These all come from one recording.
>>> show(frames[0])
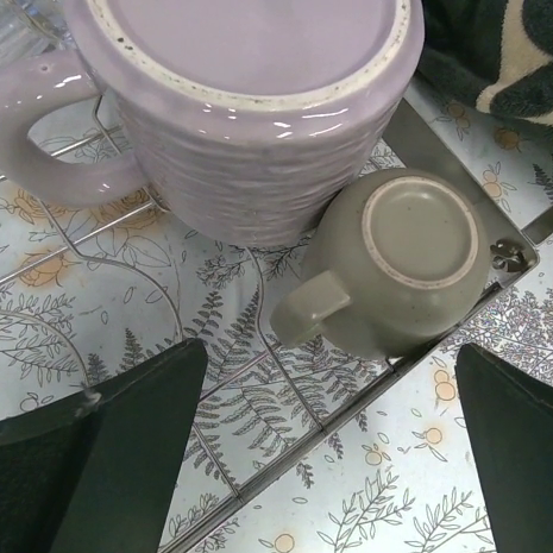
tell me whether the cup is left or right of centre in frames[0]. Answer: right
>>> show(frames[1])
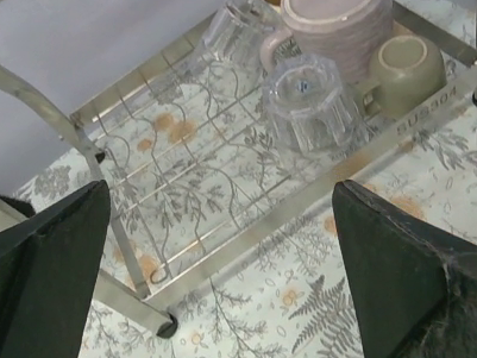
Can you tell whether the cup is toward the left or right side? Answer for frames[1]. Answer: right
